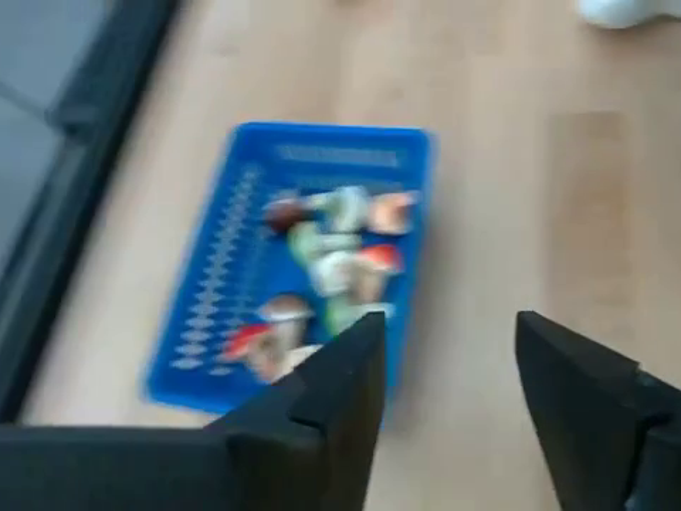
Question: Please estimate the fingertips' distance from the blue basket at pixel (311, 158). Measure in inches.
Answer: ~7.3 inches.

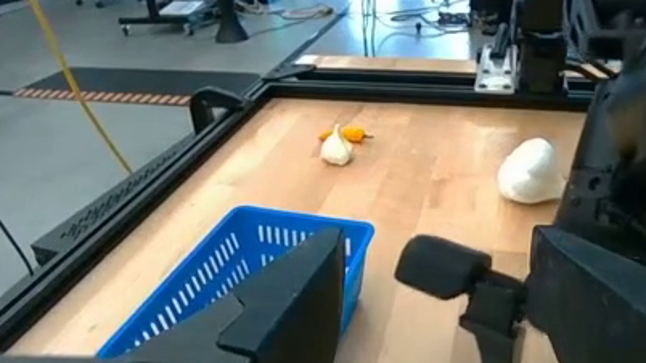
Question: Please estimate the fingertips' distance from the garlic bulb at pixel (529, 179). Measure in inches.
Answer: ~14.2 inches.

